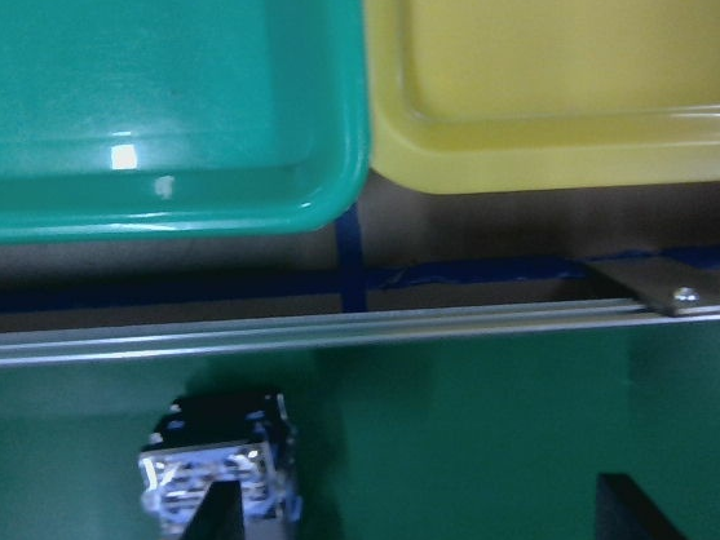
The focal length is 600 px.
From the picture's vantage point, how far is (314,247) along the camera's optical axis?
0.24m

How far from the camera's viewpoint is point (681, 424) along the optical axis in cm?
18.2

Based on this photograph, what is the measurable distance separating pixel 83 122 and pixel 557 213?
182 millimetres

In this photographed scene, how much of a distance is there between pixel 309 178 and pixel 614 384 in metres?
0.12

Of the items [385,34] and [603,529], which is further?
[385,34]

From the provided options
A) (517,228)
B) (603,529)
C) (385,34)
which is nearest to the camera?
(603,529)

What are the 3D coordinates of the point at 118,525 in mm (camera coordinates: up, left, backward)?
(-82, 78, -193)

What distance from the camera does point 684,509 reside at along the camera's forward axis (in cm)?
18.9

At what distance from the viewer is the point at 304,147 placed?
0.713ft

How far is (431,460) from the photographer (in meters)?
0.19

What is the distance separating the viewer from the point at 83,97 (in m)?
0.22

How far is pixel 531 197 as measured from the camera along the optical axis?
0.764ft

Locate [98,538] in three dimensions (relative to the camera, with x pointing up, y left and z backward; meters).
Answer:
(-0.087, 0.084, -0.195)

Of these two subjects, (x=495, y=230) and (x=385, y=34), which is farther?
(x=495, y=230)

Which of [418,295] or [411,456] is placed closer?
[411,456]

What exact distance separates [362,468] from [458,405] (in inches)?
1.43

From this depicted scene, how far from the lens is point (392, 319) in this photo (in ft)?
0.62

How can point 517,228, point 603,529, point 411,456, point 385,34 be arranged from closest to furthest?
point 603,529, point 411,456, point 385,34, point 517,228

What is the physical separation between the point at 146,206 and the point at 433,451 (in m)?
0.13

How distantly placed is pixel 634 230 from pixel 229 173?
0.518ft

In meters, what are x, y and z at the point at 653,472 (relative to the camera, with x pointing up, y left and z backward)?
(-0.064, -0.092, -0.186)

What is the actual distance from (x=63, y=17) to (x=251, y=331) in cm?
13.2

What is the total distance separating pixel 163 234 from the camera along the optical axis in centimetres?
20.6
